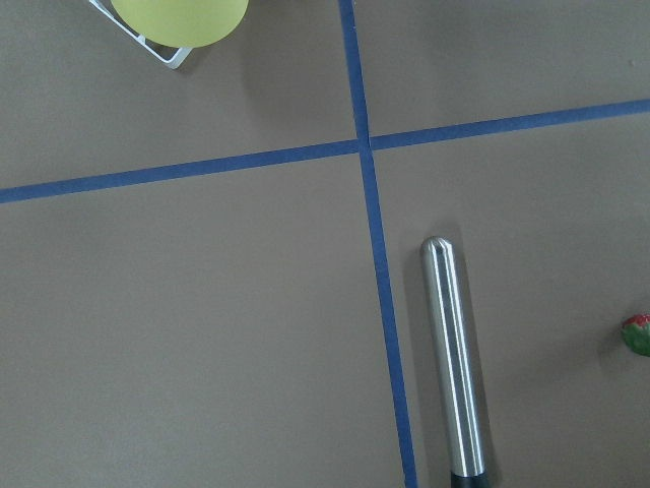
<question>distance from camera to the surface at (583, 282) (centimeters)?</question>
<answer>35.4 cm</answer>
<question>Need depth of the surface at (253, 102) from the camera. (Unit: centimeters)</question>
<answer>33.9 cm</answer>
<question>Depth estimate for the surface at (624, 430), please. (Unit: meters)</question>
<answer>0.361 m</answer>
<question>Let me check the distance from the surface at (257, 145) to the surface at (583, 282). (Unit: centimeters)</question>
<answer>26.2 cm</answer>
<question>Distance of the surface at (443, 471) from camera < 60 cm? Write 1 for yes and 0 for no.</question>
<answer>1</answer>
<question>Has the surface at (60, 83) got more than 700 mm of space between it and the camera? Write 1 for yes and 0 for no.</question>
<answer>0</answer>
